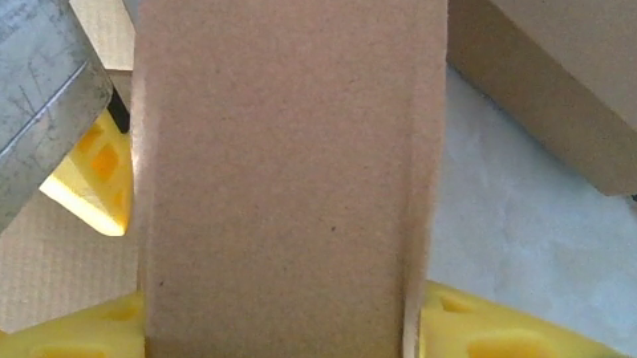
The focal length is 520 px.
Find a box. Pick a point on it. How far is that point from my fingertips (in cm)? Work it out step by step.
Where the fingertips would meet: at (269, 311), depth ≈ 9.3 cm
Box: at (289, 69), depth ≈ 7.7 cm
Forward = object depth − fingertip depth = 7.7 − 9.3 = -1.6 cm
Right of the fingertips ≈ 0.3 cm
Down from the fingertips ≈ -4.2 cm
Straight-line distance = √(forward² + right² + down²) = √((-1.6)² + 0.3² + (-4.2)²) = 4.5 cm
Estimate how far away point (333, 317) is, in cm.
7.6
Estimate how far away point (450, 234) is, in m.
0.23
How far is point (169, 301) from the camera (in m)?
0.07
